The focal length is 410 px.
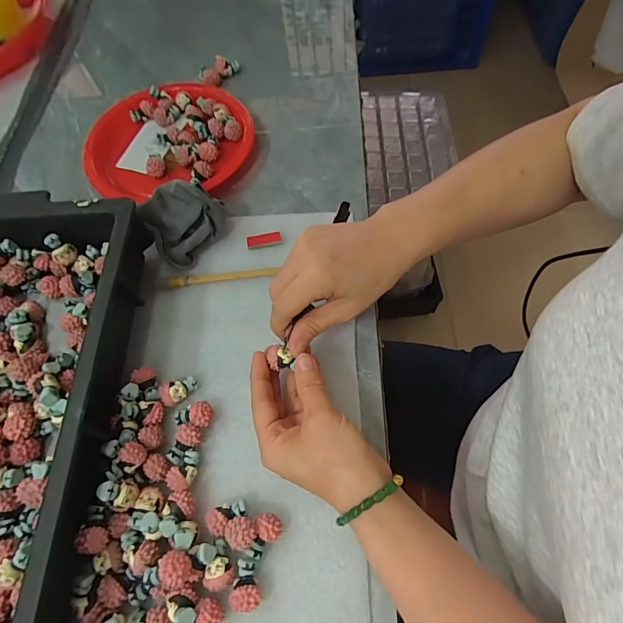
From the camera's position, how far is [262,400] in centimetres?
28.6

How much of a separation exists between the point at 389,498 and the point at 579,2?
2124mm

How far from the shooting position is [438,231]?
29.7cm

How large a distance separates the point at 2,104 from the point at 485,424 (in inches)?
27.15

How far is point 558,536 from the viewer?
0.682 ft

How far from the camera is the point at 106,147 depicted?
46.9cm

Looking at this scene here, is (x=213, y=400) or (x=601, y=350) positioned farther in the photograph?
(x=213, y=400)

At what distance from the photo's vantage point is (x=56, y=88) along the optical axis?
1.791ft

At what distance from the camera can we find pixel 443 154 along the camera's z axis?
907 millimetres

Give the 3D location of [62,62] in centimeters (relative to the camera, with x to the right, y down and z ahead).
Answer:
(-33.8, -33.7, 57.7)

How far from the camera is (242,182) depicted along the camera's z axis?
1.459 ft

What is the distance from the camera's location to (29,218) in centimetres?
36.0

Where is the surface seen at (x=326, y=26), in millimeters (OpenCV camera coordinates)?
(21, -379, 557)

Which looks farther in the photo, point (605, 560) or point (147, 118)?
point (147, 118)

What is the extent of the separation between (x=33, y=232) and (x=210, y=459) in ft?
0.849

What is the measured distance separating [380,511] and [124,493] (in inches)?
6.82

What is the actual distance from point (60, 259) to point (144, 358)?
12.0 centimetres

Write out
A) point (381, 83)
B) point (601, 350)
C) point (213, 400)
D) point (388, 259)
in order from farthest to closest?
point (381, 83), point (213, 400), point (388, 259), point (601, 350)

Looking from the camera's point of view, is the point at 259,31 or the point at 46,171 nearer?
the point at 46,171

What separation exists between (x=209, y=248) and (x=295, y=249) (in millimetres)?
144

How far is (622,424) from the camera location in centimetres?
19.4

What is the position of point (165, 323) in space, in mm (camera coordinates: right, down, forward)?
(-131, 11, 371)

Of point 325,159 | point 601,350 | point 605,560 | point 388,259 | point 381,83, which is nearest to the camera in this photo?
point 605,560
